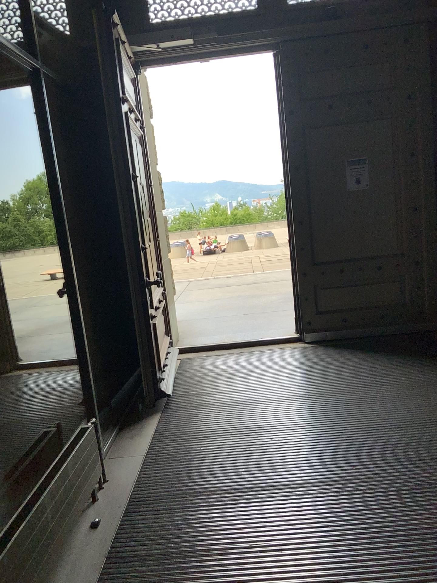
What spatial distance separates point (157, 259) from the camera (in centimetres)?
488

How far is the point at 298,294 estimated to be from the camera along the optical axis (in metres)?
4.91

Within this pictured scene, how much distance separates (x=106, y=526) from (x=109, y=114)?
261 centimetres

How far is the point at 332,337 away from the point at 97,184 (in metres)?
2.70

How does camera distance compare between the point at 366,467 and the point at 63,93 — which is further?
the point at 63,93

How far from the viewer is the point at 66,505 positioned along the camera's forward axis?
213 centimetres

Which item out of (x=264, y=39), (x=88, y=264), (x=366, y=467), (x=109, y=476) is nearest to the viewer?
(x=366, y=467)

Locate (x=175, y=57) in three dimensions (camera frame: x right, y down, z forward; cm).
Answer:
(-40, -213, 445)

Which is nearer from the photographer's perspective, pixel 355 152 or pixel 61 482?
pixel 61 482

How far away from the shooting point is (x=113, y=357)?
436cm

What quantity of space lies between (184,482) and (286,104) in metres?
3.57

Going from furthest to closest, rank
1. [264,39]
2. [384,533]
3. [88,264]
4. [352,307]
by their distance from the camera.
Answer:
[352,307], [264,39], [88,264], [384,533]

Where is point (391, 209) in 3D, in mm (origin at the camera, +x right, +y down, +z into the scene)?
(1682, -784, 4738)

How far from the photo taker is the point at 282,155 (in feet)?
15.8

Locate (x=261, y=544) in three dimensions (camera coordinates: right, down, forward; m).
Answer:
(0.18, 1.10, 2.10)

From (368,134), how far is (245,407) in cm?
288

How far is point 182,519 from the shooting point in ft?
7.63

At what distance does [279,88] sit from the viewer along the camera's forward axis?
4.69m

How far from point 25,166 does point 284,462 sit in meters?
2.78

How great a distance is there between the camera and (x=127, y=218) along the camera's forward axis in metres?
3.45

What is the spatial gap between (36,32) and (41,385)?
239 centimetres

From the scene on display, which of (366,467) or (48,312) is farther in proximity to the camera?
(48,312)

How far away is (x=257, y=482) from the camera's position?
8.43 feet
